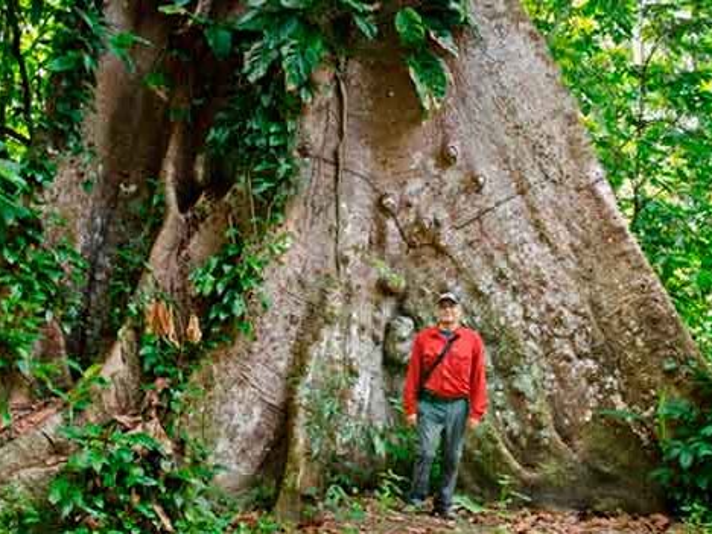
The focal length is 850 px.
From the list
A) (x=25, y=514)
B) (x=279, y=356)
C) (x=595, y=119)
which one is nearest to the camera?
(x=25, y=514)

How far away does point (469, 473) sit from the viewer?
5929 millimetres

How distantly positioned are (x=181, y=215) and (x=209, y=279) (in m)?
0.68

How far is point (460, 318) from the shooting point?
616 centimetres

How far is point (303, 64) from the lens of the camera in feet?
18.6

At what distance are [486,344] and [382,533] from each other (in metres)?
1.68

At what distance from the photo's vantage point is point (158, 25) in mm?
6678

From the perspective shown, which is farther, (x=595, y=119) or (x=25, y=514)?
(x=595, y=119)

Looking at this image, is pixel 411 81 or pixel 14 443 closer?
pixel 14 443

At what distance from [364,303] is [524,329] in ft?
3.92

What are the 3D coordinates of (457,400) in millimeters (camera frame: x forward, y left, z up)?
(5573, -661, -875)

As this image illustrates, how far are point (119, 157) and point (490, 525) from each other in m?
3.73

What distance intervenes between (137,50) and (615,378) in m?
4.34

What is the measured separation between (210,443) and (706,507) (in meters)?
3.32

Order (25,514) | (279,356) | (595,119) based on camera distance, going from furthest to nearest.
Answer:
(595,119)
(279,356)
(25,514)

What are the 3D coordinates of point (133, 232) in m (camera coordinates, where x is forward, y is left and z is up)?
(6.28, 1.64, 0.26)

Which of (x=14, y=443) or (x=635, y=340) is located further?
(x=635, y=340)

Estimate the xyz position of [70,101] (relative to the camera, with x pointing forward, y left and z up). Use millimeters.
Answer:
(6063, 2033, 1182)

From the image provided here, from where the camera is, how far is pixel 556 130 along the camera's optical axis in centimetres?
654

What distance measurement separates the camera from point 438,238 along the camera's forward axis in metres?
6.26

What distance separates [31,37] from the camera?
806cm

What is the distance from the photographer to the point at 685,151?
318 inches

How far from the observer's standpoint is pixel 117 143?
20.9 ft
